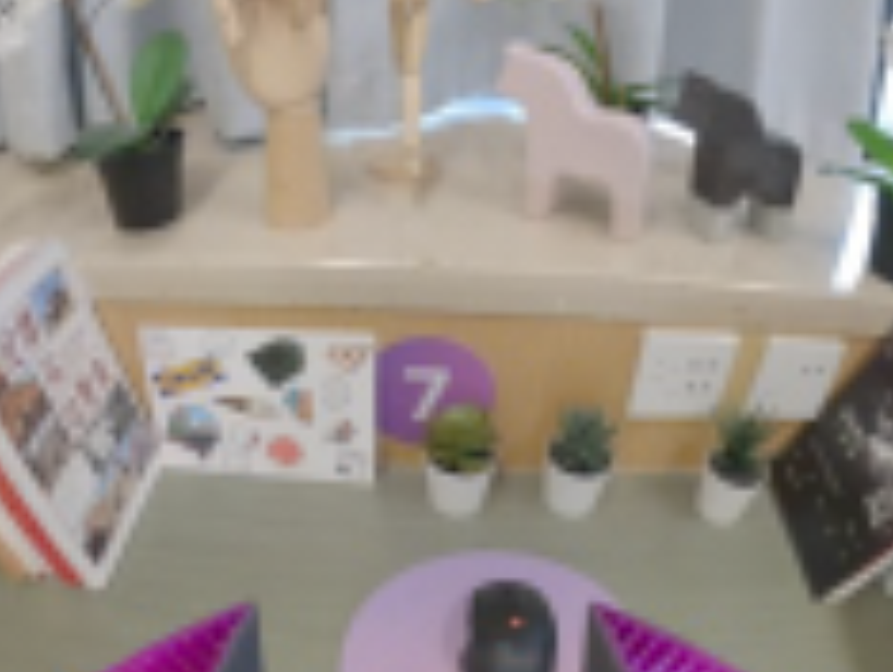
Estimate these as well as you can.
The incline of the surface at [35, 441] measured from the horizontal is 78°.
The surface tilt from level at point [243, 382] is 82°.
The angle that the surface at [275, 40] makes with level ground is 79°.
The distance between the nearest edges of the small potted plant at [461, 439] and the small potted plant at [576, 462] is 4 centimeters.
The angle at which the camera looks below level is 34°.
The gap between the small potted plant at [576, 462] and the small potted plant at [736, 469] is 8 centimeters.
